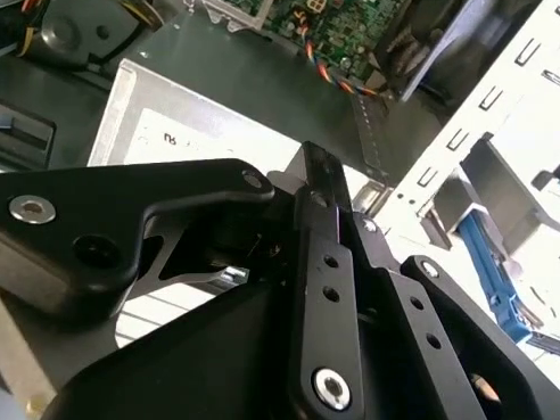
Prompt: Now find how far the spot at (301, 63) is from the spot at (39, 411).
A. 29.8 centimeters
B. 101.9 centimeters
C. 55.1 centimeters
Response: A.

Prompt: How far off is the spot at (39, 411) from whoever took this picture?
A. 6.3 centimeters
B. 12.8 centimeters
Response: A.

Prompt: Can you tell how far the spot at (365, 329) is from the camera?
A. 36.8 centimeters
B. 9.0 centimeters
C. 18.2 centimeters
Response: B.

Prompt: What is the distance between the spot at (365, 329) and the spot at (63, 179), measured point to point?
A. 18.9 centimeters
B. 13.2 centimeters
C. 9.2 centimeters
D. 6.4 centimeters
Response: D.

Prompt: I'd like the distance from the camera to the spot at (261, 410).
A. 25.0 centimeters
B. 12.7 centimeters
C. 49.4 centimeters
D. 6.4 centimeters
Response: D.

